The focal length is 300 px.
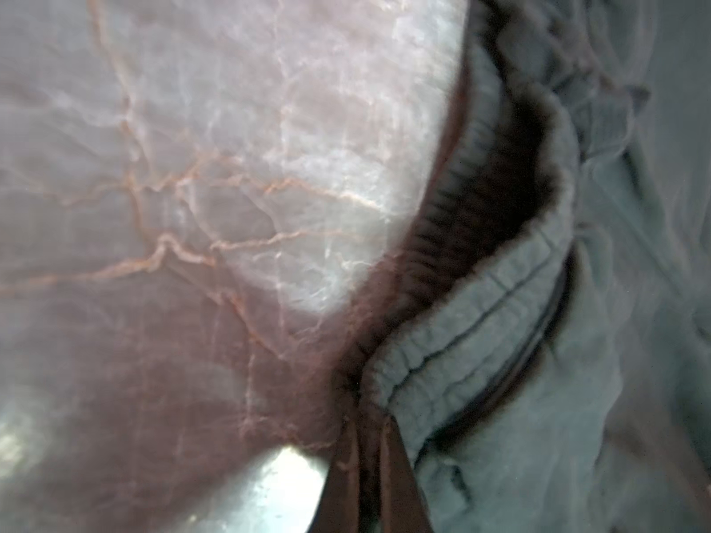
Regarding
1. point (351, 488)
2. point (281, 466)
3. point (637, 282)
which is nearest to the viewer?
point (351, 488)

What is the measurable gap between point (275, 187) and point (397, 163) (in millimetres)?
48

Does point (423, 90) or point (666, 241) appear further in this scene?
point (666, 241)

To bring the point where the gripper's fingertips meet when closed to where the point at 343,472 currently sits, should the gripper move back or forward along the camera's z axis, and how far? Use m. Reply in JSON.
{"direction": "back", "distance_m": 0.022}

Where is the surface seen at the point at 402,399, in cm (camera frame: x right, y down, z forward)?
(1.6, 4.1, 9.8)

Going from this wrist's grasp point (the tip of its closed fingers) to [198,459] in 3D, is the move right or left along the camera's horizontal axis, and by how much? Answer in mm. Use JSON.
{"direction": "left", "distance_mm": 48}

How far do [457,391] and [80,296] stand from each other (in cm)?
10.9

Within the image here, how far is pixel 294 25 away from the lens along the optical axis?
94 mm

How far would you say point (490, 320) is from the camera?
10.2cm

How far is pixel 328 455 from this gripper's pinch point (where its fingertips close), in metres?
0.023

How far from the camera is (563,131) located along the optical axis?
0.369 feet

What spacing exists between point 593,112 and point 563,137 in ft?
0.079

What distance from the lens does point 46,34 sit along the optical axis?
0.068 metres

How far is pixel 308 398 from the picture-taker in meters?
0.103

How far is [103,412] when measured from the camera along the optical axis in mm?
77

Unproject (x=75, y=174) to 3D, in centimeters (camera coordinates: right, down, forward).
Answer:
(-6.5, -2.0, 7.2)

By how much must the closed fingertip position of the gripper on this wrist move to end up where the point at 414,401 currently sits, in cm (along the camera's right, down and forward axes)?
(1.7, -0.9, 0.5)

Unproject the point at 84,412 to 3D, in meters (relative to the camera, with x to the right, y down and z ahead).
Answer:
(-0.065, 0.033, 0.075)

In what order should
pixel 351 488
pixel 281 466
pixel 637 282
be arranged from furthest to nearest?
pixel 637 282 → pixel 281 466 → pixel 351 488

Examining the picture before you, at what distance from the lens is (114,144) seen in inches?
2.95

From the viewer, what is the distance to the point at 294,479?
0.102 metres

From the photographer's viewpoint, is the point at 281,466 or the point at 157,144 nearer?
the point at 157,144

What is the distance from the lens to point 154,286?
80 mm

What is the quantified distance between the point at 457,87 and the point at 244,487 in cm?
16.0

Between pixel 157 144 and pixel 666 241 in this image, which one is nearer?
pixel 157 144

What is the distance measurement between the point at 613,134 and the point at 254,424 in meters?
0.175
